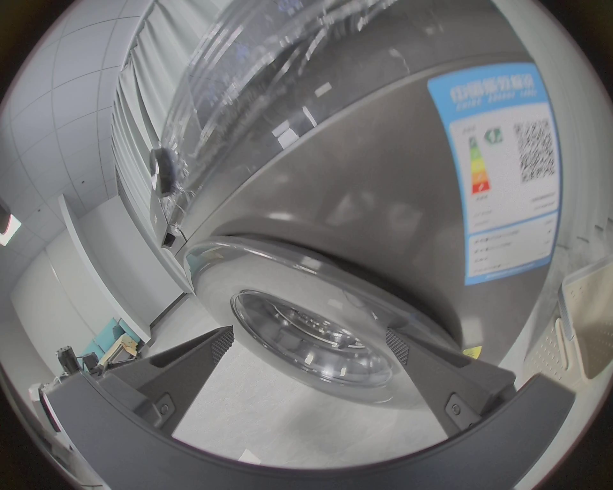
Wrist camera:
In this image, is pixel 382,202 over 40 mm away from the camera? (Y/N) Y.
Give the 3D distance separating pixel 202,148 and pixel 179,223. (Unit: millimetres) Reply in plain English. The distance separating pixel 202,148 and pixel 179,223 is roughly 115 mm.
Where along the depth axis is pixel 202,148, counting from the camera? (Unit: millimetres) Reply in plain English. Pixel 202,148 sits 92 mm from the camera.
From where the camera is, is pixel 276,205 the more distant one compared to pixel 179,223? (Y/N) N.
